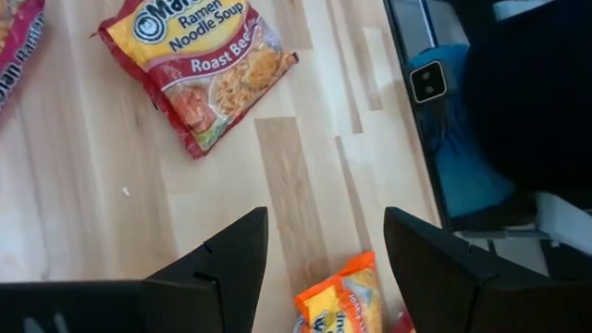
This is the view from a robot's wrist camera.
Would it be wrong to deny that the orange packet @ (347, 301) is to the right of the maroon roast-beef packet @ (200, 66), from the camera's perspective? Yes
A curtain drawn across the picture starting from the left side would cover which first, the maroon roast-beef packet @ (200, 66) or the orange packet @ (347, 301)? The maroon roast-beef packet
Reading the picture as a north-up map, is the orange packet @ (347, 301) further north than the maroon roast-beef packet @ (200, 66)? No
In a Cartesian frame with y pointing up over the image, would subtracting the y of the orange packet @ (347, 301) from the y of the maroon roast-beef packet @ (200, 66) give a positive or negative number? Positive
